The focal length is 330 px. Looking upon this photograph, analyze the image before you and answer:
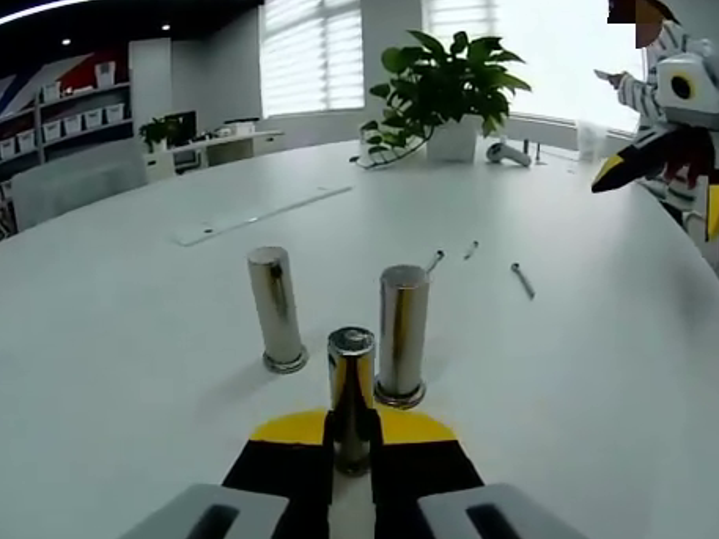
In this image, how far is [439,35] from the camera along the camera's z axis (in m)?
2.119

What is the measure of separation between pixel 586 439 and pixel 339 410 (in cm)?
11.9

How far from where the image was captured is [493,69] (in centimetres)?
64.8

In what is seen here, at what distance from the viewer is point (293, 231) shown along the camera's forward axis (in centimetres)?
36.4

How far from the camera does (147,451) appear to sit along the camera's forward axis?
0.372ft

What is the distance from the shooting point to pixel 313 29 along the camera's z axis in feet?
9.481

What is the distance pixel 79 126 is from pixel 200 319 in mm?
5219

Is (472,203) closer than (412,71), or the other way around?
(472,203)

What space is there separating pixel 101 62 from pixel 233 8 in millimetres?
2162

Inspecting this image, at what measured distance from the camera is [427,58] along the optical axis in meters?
0.715

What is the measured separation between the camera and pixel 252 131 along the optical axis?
3397 mm

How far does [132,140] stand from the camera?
0.752 m

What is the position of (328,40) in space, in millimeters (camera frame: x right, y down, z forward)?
(-305, -2385, 2849)

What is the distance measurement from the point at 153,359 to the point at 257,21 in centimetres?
471.3

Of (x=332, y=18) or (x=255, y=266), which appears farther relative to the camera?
(x=332, y=18)

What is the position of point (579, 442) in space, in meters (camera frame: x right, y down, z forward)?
(0.102, 0.080, 0.113)

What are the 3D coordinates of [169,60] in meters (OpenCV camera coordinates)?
(-2.962, -3.294, 3.822)

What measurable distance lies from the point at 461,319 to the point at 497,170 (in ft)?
2.131

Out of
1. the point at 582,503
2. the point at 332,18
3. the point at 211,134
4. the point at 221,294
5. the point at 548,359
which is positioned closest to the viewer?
the point at 582,503

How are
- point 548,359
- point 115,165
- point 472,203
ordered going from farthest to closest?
point 115,165 → point 472,203 → point 548,359

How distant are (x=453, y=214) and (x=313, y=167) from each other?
1.509 ft

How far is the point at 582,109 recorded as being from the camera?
169.2cm

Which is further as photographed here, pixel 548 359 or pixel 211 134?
pixel 211 134
